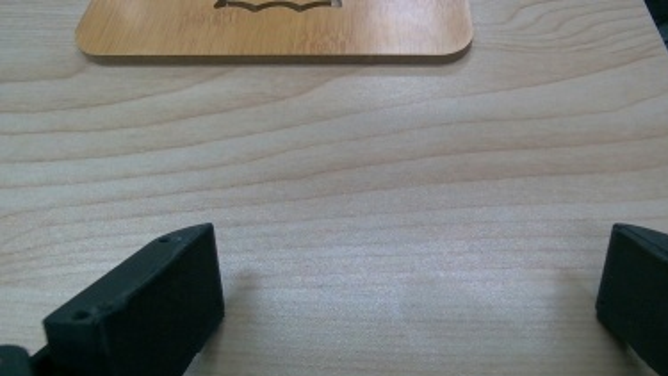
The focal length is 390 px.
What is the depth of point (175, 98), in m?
0.126
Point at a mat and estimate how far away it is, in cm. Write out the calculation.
Position in the image: (276, 31)
Edges: (77, 28), (472, 28)
Span in pixels = 472 - 77 = 395 px
Actual span: about 14.0 cm
Depth = focal length * actual span / span in pixels = 390 * 14.0 / 395 = 13.8 cm
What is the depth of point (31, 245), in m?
0.103
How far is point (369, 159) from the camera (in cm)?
11.5
